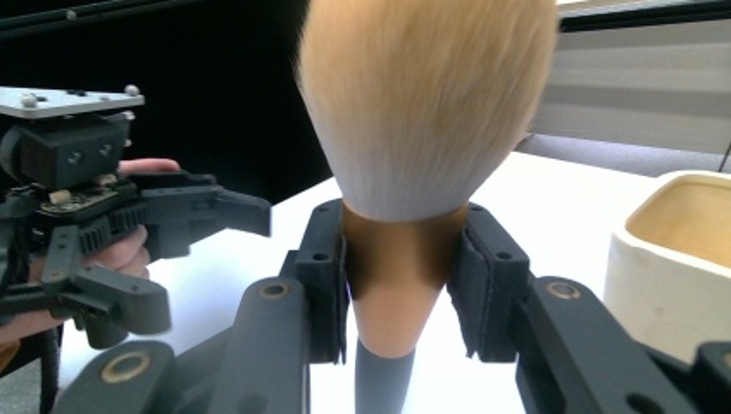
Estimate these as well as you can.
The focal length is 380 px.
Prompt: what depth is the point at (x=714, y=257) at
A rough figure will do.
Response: about 8in

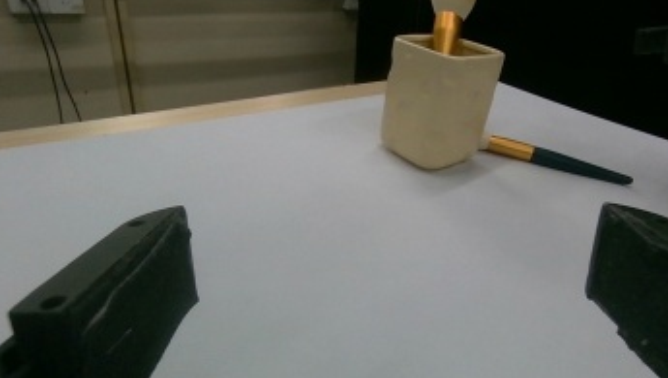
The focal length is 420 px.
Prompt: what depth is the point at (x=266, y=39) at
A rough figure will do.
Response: about 65in

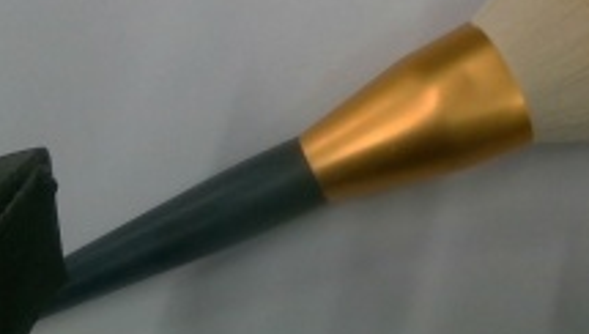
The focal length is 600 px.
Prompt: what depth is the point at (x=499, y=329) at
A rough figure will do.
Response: about 6in

